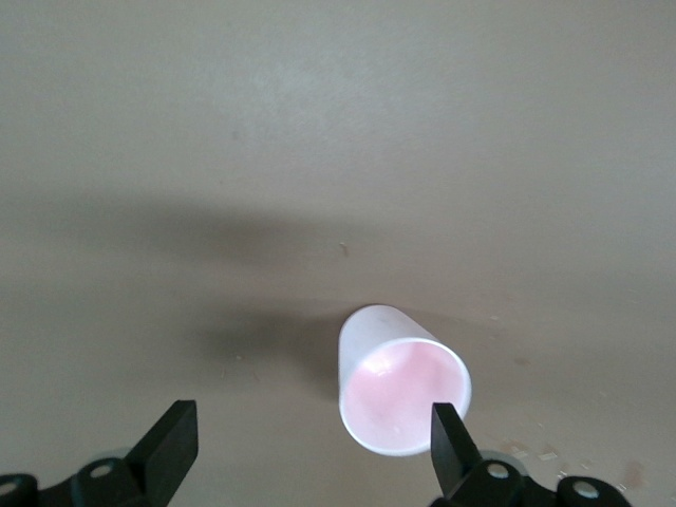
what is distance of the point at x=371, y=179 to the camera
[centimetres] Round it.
From the lens, the point at x=371, y=179 is about 28 cm away.
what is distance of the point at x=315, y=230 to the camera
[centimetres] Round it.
From the lens, the point at x=315, y=230 is about 29 cm away.
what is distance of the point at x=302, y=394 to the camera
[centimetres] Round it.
From the lens, the point at x=302, y=394 is about 31 cm away.
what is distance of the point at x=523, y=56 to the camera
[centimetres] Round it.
From the lens, the point at x=523, y=56 is about 28 cm away.
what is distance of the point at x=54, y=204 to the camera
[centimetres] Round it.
From the lens, the point at x=54, y=204 is about 26 cm away.
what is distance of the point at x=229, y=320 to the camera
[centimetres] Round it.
From the lens, the point at x=229, y=320 is about 29 cm away.
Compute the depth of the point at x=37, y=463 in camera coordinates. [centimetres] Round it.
The picture puts the point at x=37, y=463 at a depth of 30 cm.
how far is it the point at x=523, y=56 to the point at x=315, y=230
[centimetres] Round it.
Measured in 3D, the distance from the point at x=523, y=56 to the point at x=315, y=230 is 19 cm.
